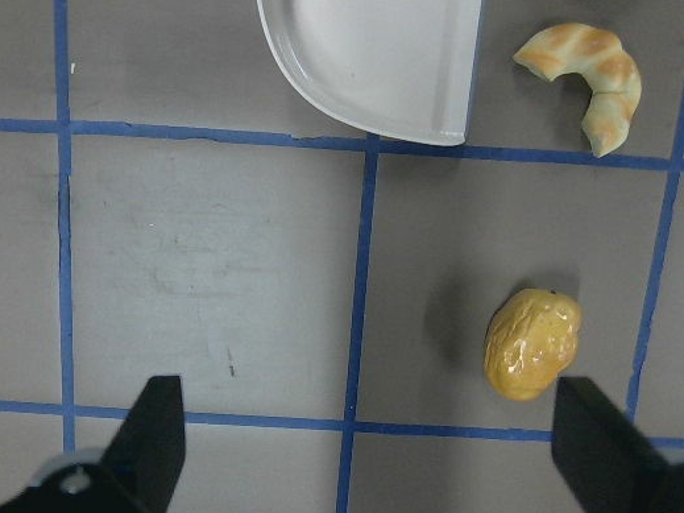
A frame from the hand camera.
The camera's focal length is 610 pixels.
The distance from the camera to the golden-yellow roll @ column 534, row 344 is 46.3 centimeters.
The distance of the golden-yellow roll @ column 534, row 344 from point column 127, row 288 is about 32.0 centimeters.
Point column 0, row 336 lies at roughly 48.4 centimeters from the camera.
